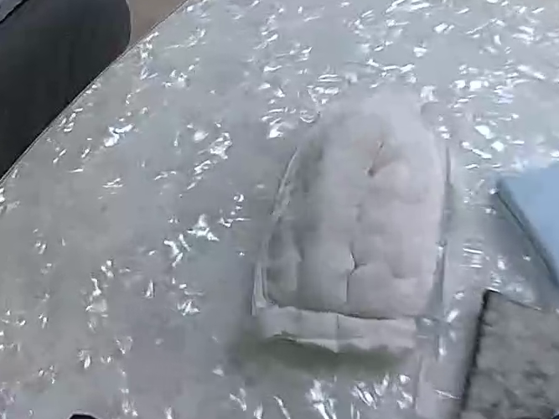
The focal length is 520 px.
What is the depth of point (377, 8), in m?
0.363
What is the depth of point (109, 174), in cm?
30.6
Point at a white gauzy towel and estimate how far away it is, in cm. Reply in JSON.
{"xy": [344, 275], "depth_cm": 23.3}
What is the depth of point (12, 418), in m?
0.233
